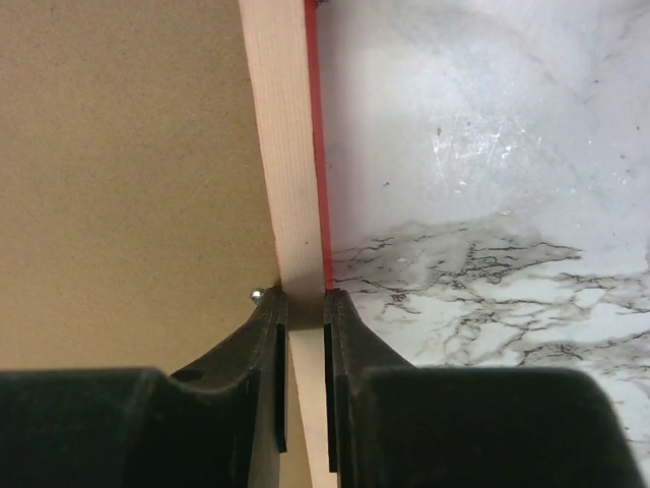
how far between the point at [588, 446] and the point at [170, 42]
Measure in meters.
0.13m
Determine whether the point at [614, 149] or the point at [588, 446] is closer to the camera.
the point at [588, 446]
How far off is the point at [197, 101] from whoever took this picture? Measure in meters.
0.12m
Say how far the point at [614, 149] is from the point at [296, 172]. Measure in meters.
0.10m
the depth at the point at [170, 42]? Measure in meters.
0.11m
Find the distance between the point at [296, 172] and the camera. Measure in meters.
0.11m
